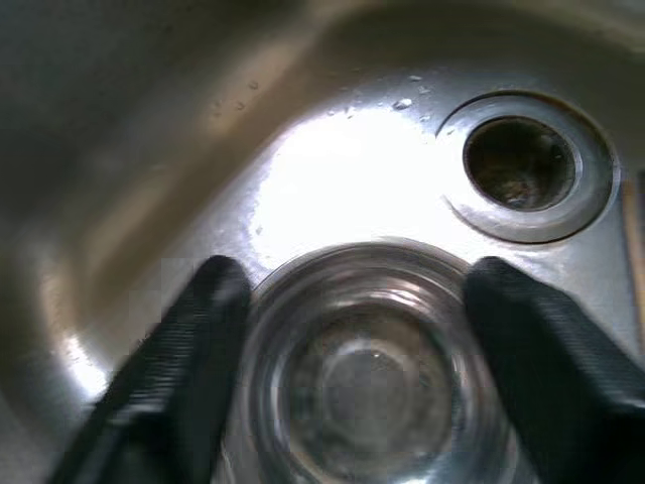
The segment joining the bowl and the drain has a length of 15.5 cm.
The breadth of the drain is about 8.9 cm.
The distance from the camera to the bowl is 17.4 cm.
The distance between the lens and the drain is 24.0 cm.
